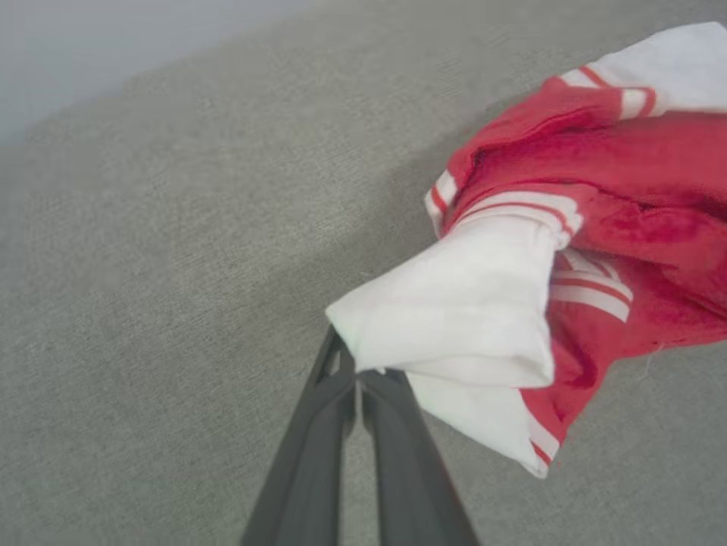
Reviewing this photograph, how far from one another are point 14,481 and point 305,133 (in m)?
0.258

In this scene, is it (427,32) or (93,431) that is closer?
(93,431)

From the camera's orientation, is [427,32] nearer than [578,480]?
No

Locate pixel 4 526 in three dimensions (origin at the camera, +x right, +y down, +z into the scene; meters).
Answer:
(-0.190, 0.135, 0.188)

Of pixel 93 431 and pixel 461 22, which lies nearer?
pixel 93 431

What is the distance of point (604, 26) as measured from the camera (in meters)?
0.271

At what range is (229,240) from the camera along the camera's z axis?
0.747 ft

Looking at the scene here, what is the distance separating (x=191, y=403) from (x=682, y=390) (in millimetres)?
277

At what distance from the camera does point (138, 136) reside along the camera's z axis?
0.785 feet

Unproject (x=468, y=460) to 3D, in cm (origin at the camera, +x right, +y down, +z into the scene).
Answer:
(5.5, 9.8, 19.7)

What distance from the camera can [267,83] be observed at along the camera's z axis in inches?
9.82

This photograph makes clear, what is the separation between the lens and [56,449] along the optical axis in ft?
0.644

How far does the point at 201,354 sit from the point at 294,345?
0.172 feet

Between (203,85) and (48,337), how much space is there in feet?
0.608

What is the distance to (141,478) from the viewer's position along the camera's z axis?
19.2 cm

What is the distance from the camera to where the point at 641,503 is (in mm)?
198

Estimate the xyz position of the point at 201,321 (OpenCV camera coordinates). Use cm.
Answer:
(-9.3, 2.8, 21.4)

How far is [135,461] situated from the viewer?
194 millimetres

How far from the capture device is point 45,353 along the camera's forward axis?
210 mm

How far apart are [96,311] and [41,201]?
0.273ft

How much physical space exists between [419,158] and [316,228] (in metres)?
0.082
